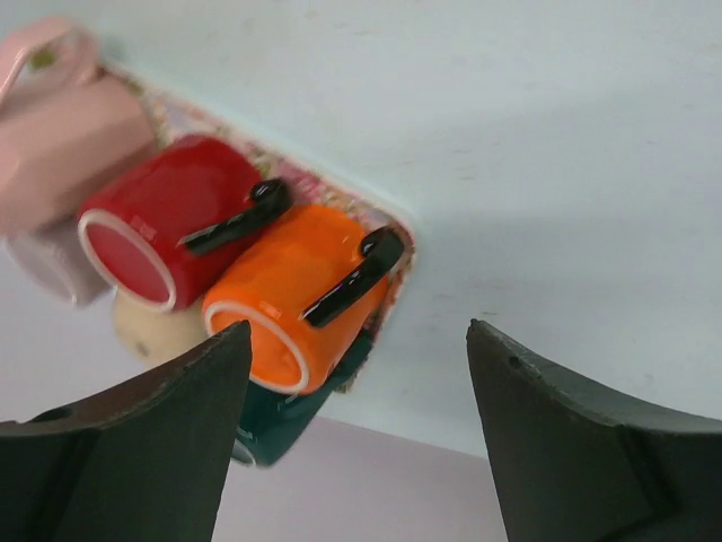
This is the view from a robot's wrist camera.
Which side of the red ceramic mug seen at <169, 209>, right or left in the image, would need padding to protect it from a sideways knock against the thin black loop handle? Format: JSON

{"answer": "right"}

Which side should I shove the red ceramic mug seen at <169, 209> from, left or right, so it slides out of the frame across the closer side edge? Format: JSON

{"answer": "right"}

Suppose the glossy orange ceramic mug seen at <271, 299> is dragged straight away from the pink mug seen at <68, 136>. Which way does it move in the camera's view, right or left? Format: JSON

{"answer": "right"}

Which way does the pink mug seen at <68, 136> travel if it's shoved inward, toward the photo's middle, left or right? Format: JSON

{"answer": "right"}

